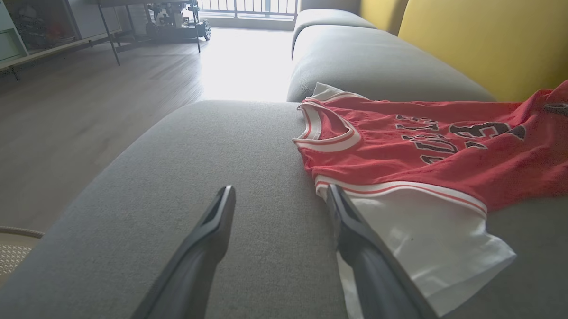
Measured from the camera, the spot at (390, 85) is 61.1 centimetres away.
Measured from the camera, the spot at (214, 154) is 29.4 centimetres away.
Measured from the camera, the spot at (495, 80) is 68.5 centimetres away.
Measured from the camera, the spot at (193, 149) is 30.4 centimetres away.
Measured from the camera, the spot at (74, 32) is 178.7 centimetres away.
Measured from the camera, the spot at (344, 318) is 15.1 centimetres away.
